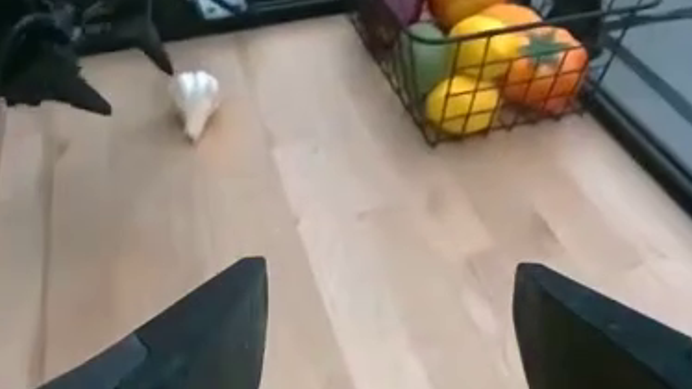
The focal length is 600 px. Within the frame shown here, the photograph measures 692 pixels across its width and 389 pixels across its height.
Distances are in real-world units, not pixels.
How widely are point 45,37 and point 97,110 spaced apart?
0.442ft

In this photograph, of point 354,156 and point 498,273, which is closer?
point 498,273

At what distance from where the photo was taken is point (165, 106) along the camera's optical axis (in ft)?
1.918

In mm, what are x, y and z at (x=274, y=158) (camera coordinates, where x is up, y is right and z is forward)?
(32, -63, 529)

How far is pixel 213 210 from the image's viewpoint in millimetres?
486

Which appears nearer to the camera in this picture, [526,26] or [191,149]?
[526,26]

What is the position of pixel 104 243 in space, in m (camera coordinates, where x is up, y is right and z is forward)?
(-0.038, -0.187, 0.461)

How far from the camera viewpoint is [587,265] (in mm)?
445

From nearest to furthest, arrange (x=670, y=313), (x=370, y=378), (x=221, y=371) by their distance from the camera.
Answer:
1. (x=221, y=371)
2. (x=370, y=378)
3. (x=670, y=313)

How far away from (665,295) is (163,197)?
39.1 cm

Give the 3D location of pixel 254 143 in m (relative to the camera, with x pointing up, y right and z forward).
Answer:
(0.047, -0.084, 0.543)

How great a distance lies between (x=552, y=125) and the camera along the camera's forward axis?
1.835 feet

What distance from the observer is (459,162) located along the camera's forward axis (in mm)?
526

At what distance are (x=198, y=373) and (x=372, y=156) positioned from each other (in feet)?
1.533

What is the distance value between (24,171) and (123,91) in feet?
0.431

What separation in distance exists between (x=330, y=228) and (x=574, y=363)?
38.8 centimetres

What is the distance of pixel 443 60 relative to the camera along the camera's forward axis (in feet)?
1.694

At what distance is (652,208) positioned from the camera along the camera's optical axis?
1.588 ft

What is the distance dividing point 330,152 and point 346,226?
9.0 centimetres

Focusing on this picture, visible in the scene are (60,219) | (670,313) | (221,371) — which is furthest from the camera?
(60,219)

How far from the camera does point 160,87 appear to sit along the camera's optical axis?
1.984 feet

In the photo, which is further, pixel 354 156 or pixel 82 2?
pixel 354 156

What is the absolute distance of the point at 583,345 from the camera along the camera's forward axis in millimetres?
82
